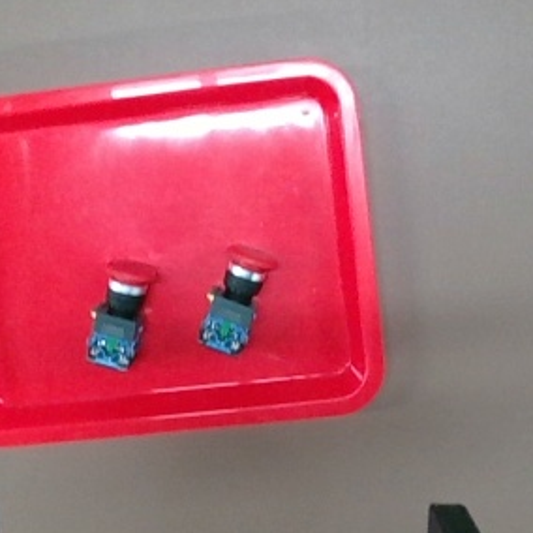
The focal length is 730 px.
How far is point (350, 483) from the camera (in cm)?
58.0
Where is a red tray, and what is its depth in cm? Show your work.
Position in the image: (293, 143)
Edges: (129, 81), (170, 430)
Span in the image = sqrt((170 - 129)**2 + (430 - 81)**2) = 351 px
True span ~ 26.1 cm
Distance from the camera = focal length * true span / span in the image = 730 * 26.1 / 351 = 54.3 cm
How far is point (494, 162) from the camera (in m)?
0.552
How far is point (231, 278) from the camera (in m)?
0.548
